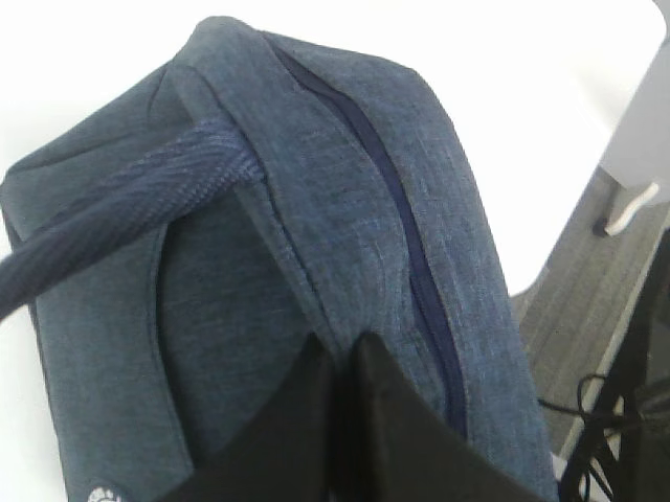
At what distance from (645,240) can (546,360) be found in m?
0.490

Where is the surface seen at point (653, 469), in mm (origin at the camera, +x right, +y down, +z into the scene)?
(290, 215, 472)

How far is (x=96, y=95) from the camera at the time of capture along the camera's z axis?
341mm

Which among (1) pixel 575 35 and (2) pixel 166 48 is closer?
(2) pixel 166 48

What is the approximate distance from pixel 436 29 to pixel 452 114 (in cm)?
7.9

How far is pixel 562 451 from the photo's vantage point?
1261mm

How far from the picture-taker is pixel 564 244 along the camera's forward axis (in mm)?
1364

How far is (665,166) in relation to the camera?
4.107 feet

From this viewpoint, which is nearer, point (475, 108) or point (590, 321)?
point (475, 108)

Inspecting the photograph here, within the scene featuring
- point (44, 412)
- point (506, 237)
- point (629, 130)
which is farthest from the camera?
point (629, 130)

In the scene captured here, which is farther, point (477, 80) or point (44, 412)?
point (477, 80)

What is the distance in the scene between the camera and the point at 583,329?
4.371 feet

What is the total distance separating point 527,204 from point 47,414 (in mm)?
391

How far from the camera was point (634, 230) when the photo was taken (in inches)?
57.19

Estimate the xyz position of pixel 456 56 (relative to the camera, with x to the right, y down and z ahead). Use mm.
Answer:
(108, -157, 458)

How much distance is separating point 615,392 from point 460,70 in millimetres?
331

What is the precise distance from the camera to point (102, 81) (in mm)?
344

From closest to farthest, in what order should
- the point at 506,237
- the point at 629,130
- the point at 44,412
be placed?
the point at 44,412 < the point at 506,237 < the point at 629,130

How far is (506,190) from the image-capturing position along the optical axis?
449 millimetres

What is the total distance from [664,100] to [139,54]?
112.6 centimetres

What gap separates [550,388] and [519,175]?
3.249ft

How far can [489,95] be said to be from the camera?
1.519 ft

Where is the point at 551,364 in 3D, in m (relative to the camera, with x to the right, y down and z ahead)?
(0.534, 0.324, 1.284)
